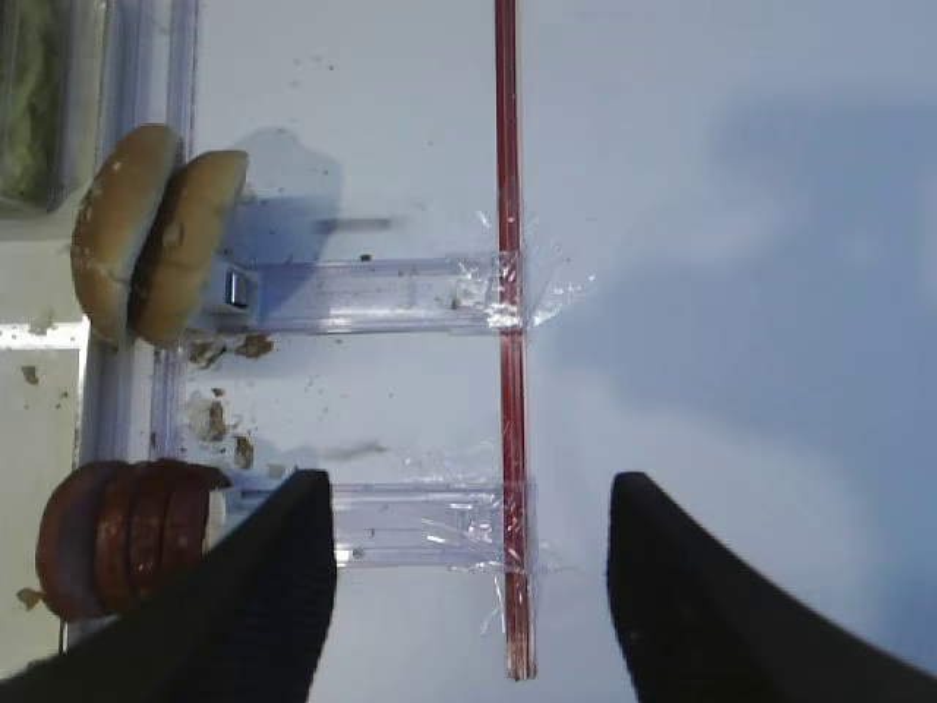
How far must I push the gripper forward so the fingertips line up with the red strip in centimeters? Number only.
15.5
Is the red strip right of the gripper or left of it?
right
